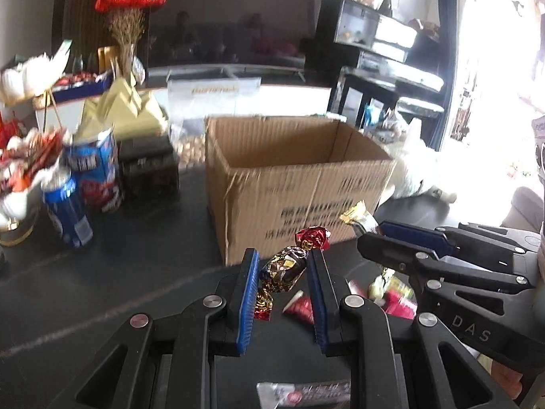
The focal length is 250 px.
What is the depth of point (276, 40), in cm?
150.2
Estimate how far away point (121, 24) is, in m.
0.939
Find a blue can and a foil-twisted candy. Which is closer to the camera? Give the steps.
Blue can: pixel (73, 224), depth ≈ 24.9 cm
Foil-twisted candy: pixel (310, 238), depth ≈ 13.5 cm
Depths: 13.5 < 24.9
Answer: foil-twisted candy
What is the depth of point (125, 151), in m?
0.355
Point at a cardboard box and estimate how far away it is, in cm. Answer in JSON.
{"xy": [280, 176], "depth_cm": 24.7}
